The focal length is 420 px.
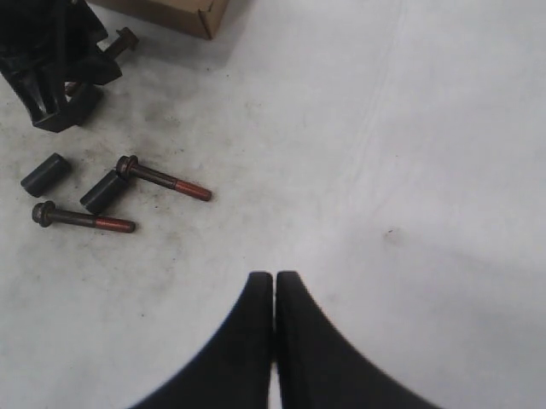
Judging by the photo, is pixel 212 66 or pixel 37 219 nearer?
pixel 37 219

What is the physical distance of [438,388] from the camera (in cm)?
28.8

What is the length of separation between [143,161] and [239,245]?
0.102 metres

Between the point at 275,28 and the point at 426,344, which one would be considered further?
the point at 275,28

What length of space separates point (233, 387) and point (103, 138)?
312 millimetres

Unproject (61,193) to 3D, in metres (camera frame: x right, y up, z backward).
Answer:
(-0.167, -0.007, -0.331)

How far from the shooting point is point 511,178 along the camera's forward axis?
315 millimetres

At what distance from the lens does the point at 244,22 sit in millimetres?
354

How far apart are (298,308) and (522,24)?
0.352 m

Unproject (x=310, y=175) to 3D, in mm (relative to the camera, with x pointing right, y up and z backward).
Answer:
(28, 8, -324)

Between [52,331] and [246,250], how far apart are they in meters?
0.154

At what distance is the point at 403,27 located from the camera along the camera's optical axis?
34.5 cm

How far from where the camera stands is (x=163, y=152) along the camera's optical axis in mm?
334

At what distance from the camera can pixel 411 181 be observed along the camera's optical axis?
31.8 cm

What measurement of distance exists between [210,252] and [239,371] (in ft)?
0.822

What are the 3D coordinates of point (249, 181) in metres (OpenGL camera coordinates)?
(-0.019, 0.003, -0.325)

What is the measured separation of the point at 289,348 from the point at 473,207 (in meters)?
0.273

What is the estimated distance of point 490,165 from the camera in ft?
1.042

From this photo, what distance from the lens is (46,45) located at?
23.5cm

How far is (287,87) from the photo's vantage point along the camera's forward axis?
340 mm
